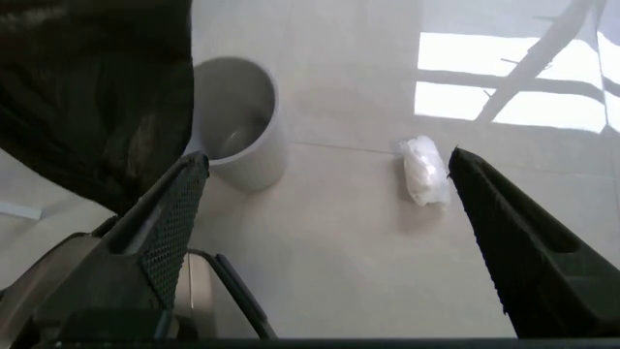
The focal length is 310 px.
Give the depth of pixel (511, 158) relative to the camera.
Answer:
0.676 m
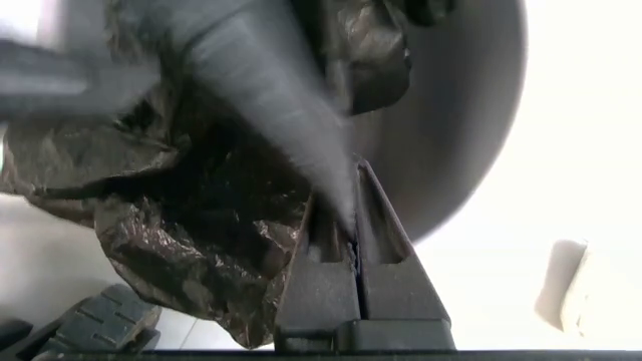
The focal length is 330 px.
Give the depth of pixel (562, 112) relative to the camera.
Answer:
0.391 m
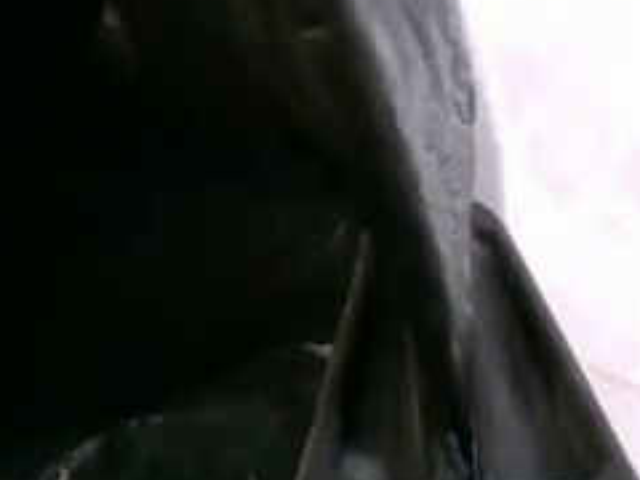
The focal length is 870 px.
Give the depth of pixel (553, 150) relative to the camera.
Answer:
0.400 m
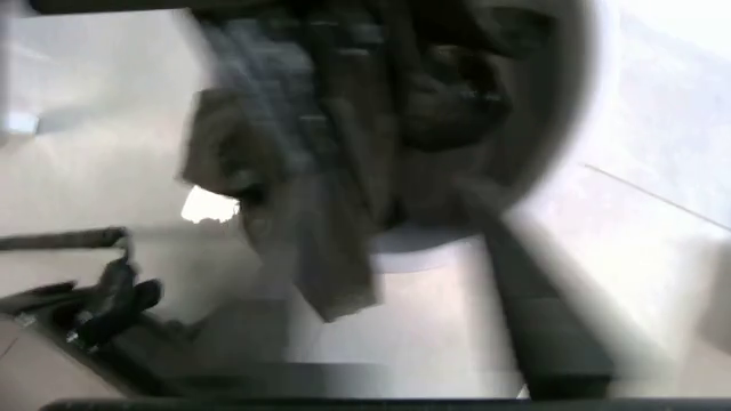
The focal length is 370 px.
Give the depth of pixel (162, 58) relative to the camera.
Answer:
0.491 m
